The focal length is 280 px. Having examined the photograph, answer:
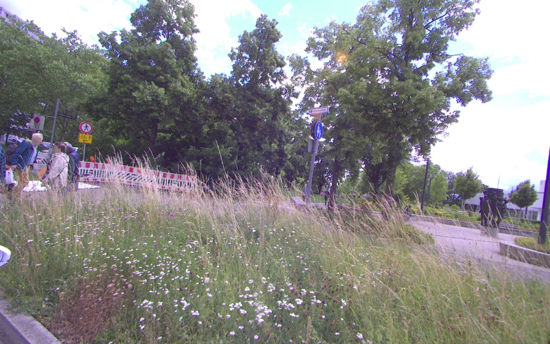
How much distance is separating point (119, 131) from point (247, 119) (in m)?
9.69

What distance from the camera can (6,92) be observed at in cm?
2831

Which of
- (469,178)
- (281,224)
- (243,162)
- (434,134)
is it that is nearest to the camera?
(281,224)

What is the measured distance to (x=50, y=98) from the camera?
3210cm

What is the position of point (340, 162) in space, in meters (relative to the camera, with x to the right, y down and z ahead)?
(3.67, -0.91, 16.13)

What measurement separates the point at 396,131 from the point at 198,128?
1139 cm

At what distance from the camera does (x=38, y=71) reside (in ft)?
96.8

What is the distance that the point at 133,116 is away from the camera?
15.7m

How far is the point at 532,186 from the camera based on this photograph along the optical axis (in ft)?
102

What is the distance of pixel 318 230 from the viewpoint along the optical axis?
5475mm

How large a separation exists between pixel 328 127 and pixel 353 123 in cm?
281

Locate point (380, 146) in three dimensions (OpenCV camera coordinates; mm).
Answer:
(5357, -1622, 14574)

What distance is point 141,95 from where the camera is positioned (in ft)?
47.9

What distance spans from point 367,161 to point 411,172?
5221 centimetres

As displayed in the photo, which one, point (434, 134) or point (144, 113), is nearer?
point (434, 134)

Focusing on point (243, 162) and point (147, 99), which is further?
point (243, 162)

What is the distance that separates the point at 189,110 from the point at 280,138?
5997mm

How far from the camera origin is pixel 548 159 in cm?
1033

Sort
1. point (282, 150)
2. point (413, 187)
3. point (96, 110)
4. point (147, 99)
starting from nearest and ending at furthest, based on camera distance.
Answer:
point (147, 99) → point (96, 110) → point (282, 150) → point (413, 187)

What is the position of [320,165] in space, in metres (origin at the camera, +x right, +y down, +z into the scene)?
(7.91, -2.39, 50.01)

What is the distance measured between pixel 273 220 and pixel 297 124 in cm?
3560

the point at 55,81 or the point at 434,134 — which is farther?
the point at 55,81

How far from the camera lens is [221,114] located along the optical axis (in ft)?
56.7
